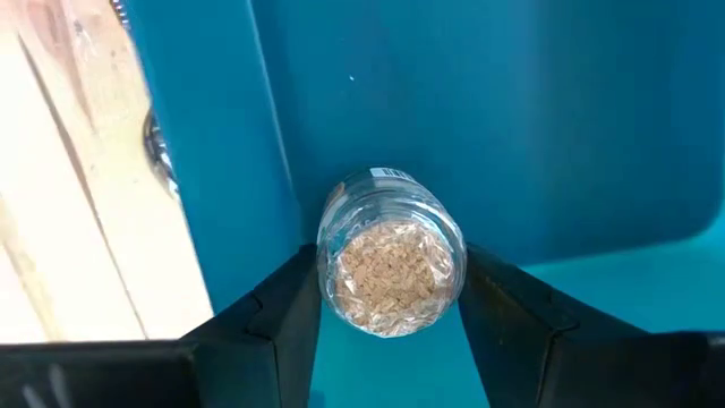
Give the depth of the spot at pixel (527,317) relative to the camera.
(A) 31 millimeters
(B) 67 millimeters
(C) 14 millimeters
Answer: (B) 67 millimeters
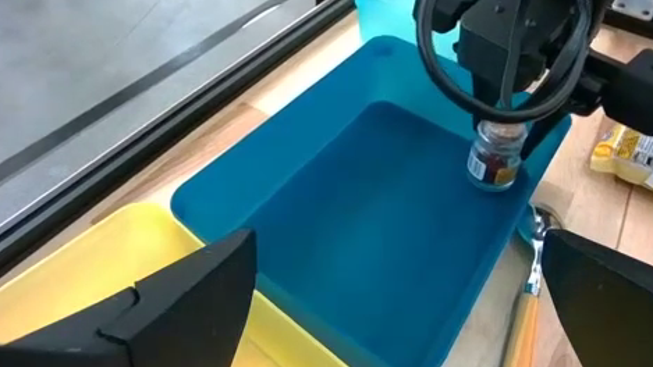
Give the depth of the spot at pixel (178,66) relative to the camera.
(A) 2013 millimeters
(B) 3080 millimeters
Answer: (A) 2013 millimeters
